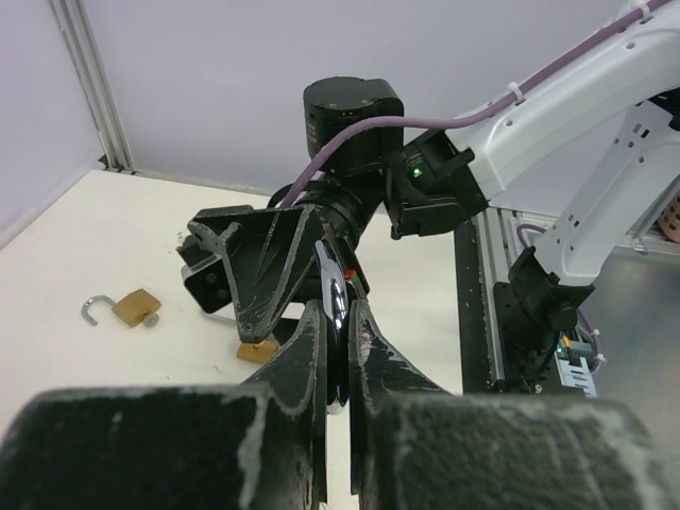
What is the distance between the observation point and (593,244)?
17.09 inches

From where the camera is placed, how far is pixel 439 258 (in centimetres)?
69.7

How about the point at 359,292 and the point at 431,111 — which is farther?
the point at 431,111

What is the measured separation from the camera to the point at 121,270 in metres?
0.616

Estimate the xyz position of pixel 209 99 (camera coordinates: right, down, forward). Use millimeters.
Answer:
(-246, -279, 742)

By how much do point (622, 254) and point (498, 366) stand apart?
0.384m

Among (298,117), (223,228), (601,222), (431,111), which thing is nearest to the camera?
(223,228)

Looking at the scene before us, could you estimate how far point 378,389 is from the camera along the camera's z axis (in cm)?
7.2

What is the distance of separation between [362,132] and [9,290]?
1.890 feet

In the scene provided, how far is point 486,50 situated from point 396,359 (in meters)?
0.656

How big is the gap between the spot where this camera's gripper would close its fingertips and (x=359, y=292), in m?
0.119

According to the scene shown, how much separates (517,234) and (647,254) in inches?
9.38

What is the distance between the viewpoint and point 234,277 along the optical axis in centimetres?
22.9

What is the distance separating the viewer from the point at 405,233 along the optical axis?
1.107 feet

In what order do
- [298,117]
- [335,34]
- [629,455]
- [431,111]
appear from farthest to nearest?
[298,117], [431,111], [335,34], [629,455]

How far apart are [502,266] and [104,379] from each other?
0.601 m

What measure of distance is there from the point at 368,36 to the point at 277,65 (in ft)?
0.516

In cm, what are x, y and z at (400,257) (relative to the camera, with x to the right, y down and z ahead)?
(8.9, 0.6, 69.0)

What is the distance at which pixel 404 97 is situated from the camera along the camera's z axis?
0.686 meters

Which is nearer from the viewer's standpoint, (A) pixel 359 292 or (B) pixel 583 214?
(A) pixel 359 292

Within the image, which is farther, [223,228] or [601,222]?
[601,222]

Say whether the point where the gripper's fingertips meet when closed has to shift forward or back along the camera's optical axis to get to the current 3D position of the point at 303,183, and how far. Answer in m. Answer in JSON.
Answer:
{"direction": "forward", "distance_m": 0.149}

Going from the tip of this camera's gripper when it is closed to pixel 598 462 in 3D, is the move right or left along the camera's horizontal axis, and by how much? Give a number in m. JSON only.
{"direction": "right", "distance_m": 0.021}

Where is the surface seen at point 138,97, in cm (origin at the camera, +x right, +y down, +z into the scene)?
(-38.5, -29.0, 76.0)

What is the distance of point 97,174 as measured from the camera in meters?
0.785

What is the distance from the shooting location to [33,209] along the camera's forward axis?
2.231ft

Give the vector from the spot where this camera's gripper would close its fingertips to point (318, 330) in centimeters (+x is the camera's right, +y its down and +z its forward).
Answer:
(-0.5, 0.1, -4.0)
